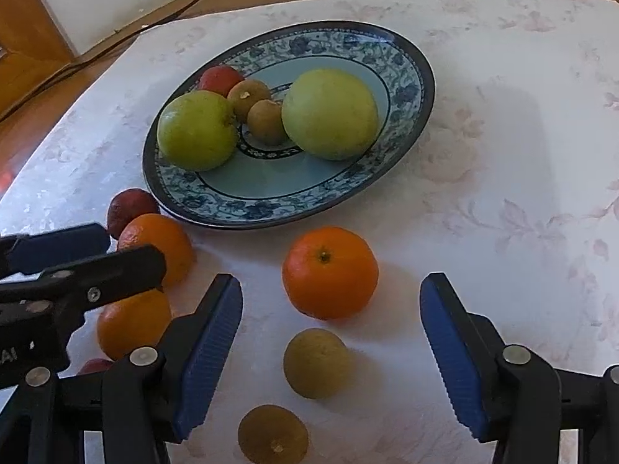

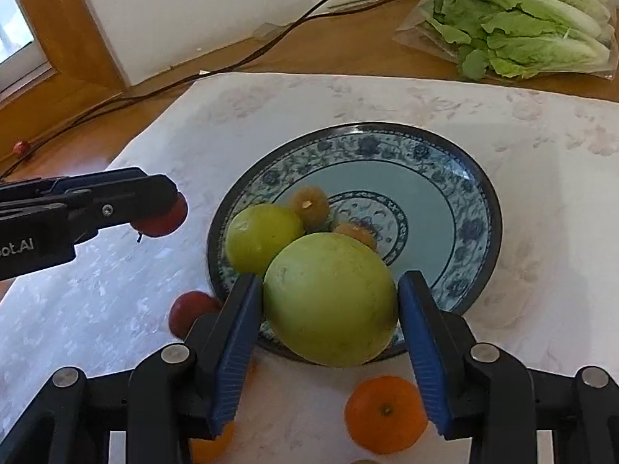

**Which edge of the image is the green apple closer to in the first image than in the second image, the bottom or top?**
Top

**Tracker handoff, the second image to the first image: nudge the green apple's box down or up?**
Up

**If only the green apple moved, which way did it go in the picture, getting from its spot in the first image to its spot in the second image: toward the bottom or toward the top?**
Toward the bottom

